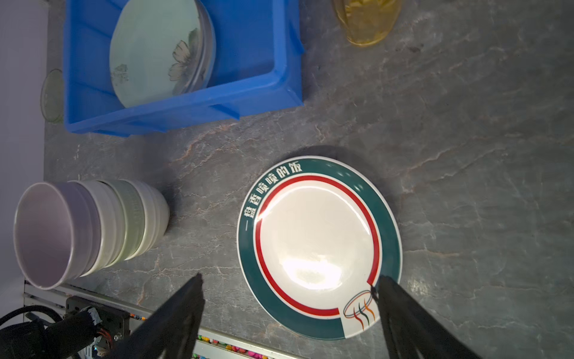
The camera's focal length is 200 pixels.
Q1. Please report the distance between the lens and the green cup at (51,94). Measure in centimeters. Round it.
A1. 52 cm

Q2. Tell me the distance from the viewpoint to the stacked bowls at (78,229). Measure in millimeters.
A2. 216 mm

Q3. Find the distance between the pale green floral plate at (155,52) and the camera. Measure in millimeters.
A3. 333 mm

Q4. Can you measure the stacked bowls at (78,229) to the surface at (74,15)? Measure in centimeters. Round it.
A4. 33 cm

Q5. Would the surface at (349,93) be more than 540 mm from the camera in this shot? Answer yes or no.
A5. no

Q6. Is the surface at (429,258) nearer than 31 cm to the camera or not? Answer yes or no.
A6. yes

